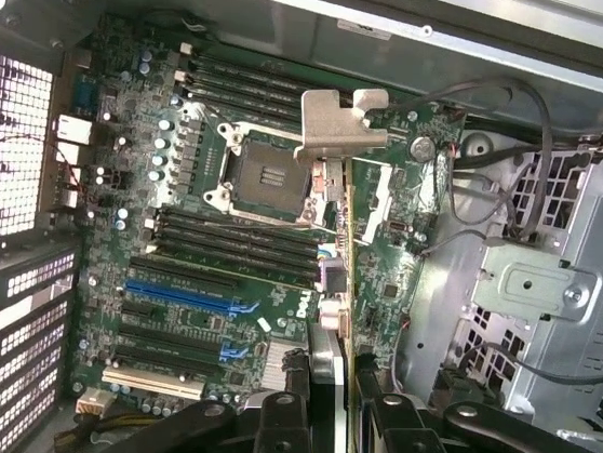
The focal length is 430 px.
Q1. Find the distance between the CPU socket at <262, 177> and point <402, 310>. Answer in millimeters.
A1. Roughly 168 millimeters.

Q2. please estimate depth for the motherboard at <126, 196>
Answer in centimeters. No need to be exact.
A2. The camera is 35 centimeters from the motherboard at <126, 196>.

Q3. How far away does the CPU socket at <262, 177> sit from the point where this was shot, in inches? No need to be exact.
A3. 14 inches or so.

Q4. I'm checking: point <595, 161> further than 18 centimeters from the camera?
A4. Yes.

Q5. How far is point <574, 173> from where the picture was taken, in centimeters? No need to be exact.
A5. I'd estimate 30 centimeters.

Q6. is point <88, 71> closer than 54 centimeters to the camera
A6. Yes.

